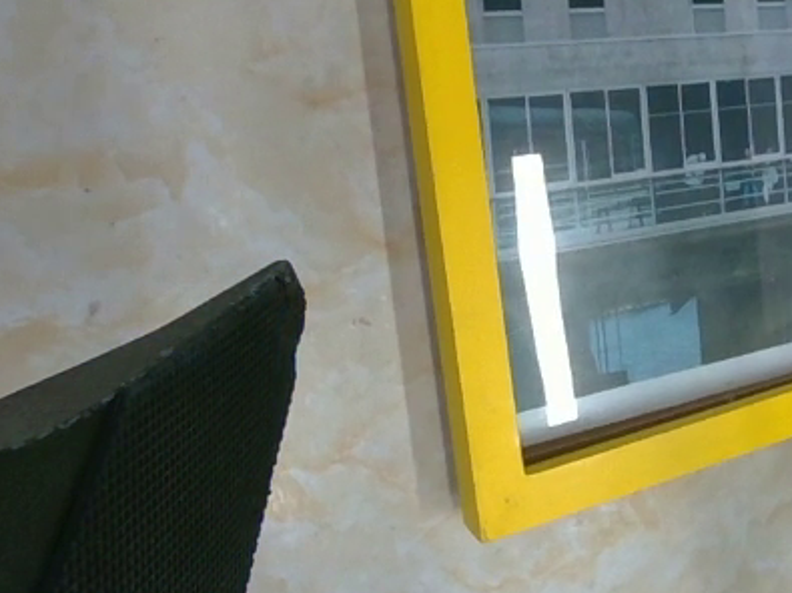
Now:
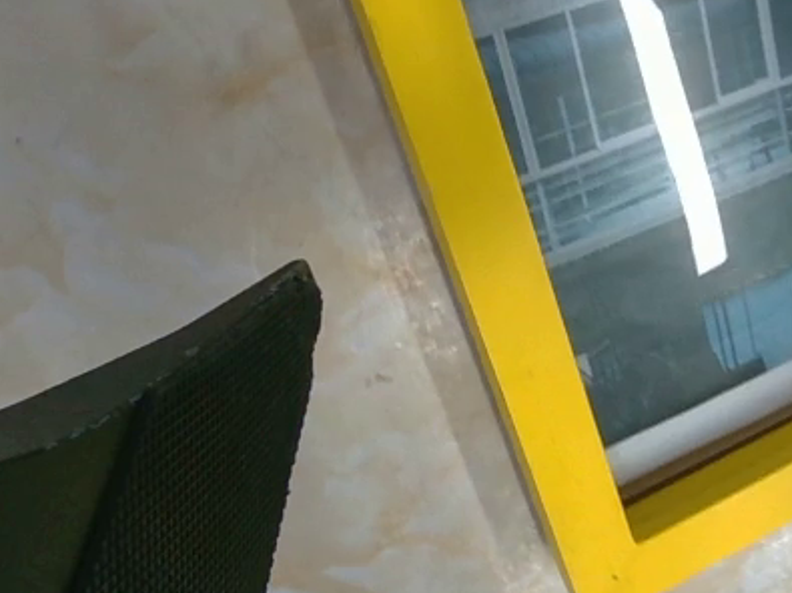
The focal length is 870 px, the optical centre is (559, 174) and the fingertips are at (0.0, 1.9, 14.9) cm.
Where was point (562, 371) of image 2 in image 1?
[497, 343]
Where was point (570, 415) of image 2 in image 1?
[497, 380]
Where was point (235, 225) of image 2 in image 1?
[295, 186]
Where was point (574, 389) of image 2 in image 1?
[502, 360]
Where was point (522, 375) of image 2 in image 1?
[471, 338]
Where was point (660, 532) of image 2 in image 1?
[546, 480]
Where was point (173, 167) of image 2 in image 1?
[268, 138]
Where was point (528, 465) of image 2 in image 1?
[459, 416]
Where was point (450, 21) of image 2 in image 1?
[466, 83]
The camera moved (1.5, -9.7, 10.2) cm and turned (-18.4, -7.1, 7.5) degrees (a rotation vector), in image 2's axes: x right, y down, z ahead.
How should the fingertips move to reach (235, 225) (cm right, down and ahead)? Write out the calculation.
In image 1: (295, 186)
Lens distortion: small
Corrected for the turn = (295, 186) rotated by (18.4, 7.1, -7.5) degrees = (386, -69)
Parallax in y = -69 - 225 = -294 px
Pixels from centre = -69 - 174 = -243 px
Depth = (focal length * move down - pixels from centre * move ahead) / parallax = (870 * (-9.7) - (-243) * 10.2) / (-294) = (-8439 - (-2478.6)) / (-294) = -5960.4 / (-294) = 20.3 cm
Right of the camera = (x - centre x) * depth / focal length = (235 - 559) * 20.3 / 870 = -7.6 cm
Down from the camera = (y - centre y) * depth / focal length = (225 - 174) * 20.3 / 870 = 1.2 cm
Offset = (right, down, depth) - fingertips = (-7.6, 1.2, 20.3) - (0.0, 1.9, 14.9) = (-7.6, -0.7, 5.4) cm
Between the fingers? no
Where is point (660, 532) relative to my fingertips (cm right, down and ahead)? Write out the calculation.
In image 1: (546, 480)
Lens distortion: small
Corrected for the turn = (546, 480) rotated by (18.4, 7.1, -7.5) degrees = (673, 183)
Parallax in y = 183 - 532 = -349 px
Pixels from centre = 183 - 174 = 9 px
Depth = (focal length * move down - pixels from centre * move ahead) / parallax = (870 * (-9.7) - 9 * 10.2) / (-349) = (-8439 - 91.8) / (-349) = -8530.8 / (-349) = 24.4 cm
Right of the camera = (x - centre x) * depth / focal length = (660 - 559) * 24.4 / 870 = 2.8 cm
Down from the camera = (y - centre y) * depth / focal length = (532 - 174) * 24.4 / 870 = 10.0 cm
Offset = (right, down, depth) - fingertips = (2.8, 10.0, 24.4) - (0.0, 1.9, 14.9) = (2.8, 8.1, 9.5) cm
Between the fingers? no
